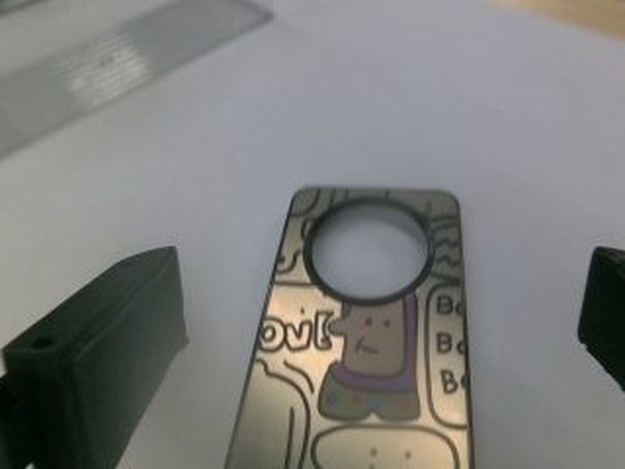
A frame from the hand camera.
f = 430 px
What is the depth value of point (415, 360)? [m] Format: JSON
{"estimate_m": 0.149}

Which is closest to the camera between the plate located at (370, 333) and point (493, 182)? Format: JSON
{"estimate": "plate located at (370, 333)"}

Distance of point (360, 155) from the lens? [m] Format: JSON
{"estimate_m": 0.232}

